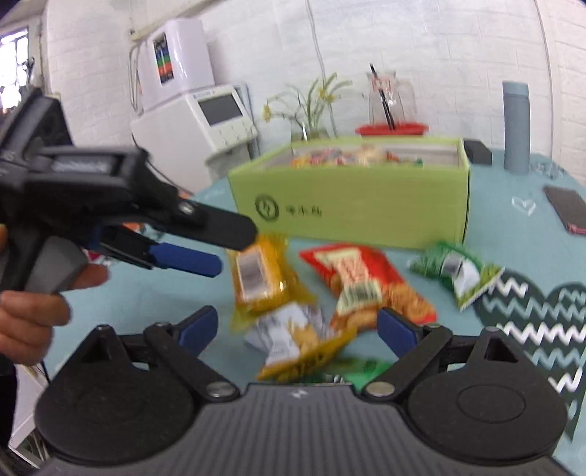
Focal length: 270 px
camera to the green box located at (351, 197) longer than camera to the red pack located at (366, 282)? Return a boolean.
true
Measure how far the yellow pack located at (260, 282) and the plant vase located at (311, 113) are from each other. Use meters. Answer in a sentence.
The yellow pack located at (260, 282) and the plant vase located at (311, 113) are 0.603 m apart.
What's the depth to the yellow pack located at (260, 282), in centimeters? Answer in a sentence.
The range from the camera to the yellow pack located at (260, 282) is 21.4 cm.
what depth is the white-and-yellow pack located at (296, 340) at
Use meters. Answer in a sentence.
The z-distance from the camera to the white-and-yellow pack located at (296, 340) is 0.160 m.
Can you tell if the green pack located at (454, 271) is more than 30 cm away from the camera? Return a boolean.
false
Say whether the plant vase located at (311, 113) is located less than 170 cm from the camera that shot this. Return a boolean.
true
